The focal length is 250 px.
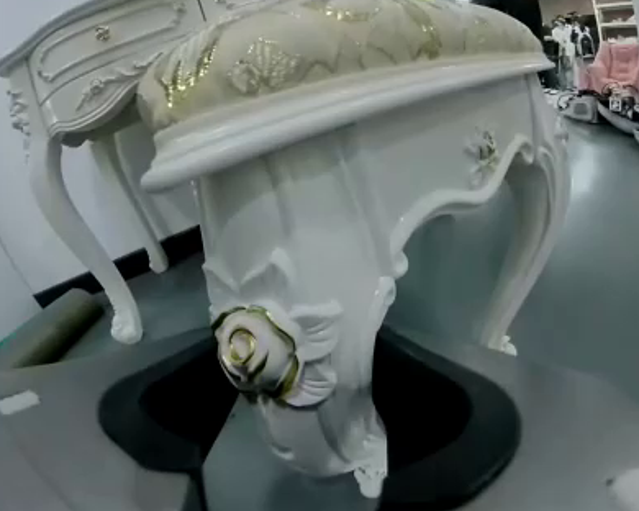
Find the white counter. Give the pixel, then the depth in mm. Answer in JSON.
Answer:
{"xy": [197, 0], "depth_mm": 282}

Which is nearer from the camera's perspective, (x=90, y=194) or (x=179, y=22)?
(x=179, y=22)

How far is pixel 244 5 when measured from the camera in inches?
12.40

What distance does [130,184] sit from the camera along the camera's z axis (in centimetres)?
72.4

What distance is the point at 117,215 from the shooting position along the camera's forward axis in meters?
0.732

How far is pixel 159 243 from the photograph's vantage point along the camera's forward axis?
2.667 feet

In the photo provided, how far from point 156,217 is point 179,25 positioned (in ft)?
2.279

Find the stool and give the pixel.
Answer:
[338, 59]

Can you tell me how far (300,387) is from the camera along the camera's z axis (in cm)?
7.7

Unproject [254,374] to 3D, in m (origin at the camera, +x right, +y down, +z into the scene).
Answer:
(-0.019, 0.036, 0.072)

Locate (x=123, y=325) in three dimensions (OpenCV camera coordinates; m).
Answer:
(-0.481, 0.197, 0.526)

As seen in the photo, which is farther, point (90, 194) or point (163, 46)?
point (90, 194)

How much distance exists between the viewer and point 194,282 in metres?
0.771

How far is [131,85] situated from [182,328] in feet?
1.891

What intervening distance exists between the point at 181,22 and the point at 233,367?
0.565 metres

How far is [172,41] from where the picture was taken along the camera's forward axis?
0.306 m

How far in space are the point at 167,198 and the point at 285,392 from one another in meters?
0.943

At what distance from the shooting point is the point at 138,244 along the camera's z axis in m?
0.807

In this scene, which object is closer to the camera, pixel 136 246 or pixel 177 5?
pixel 177 5
